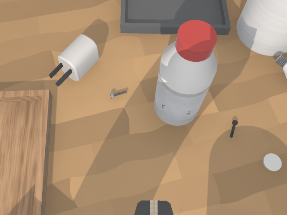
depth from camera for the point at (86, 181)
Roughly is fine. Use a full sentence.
The z-distance from the camera to the point at (86, 181) is 30 cm.
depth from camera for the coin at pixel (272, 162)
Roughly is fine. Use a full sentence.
The z-distance from the camera to the coin at pixel (272, 162) is 31 cm.
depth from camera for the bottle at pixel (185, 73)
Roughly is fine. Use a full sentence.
The z-distance from the camera to the bottle at pixel (185, 73) is 25 cm.
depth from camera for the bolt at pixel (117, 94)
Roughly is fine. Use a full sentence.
The z-distance from the camera to the bolt at pixel (117, 94) is 34 cm.
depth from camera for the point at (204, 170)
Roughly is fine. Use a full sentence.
The z-distance from the camera to the point at (204, 170) is 31 cm.
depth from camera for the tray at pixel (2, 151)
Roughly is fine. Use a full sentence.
The z-distance from the camera to the tray at pixel (2, 151) is 31 cm.
